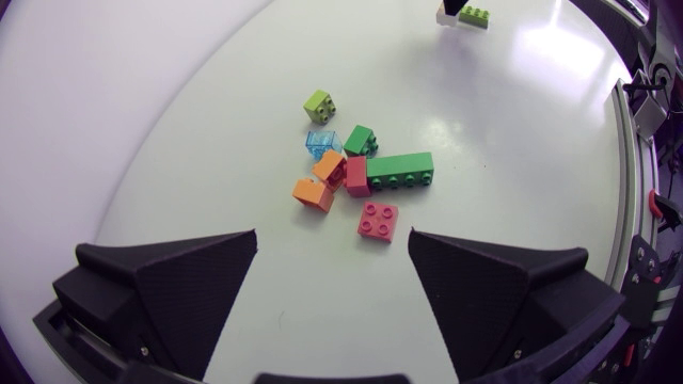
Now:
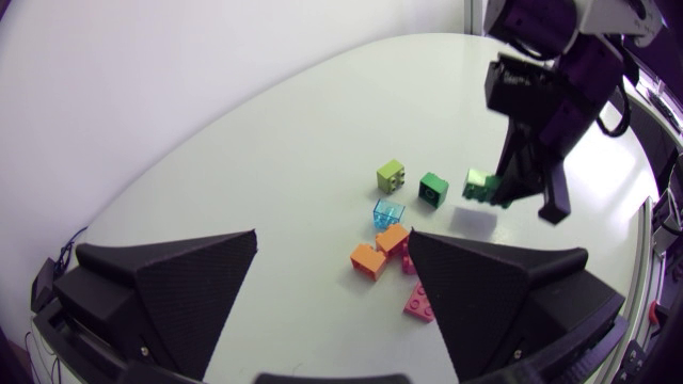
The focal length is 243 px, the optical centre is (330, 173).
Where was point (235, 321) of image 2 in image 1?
hidden
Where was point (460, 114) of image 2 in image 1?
[386, 29]
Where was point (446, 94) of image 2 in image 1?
[370, 14]
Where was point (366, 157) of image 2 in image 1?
[296, 96]
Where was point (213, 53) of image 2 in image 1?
[140, 53]
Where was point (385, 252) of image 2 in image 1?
[324, 180]
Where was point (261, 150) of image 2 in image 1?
[204, 123]
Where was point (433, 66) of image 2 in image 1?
out of view
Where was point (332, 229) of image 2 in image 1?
[276, 174]
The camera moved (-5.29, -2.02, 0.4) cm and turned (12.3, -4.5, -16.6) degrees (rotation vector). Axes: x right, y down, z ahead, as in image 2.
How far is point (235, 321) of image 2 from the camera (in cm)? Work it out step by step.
In image 1: hidden, so can't triangulate
Estimated depth ≈ 22.7 cm
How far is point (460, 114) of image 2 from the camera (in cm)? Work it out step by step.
In image 1: (386, 29)
Lens distortion: too large to triangulate
Estimated depth ≈ 38.3 cm
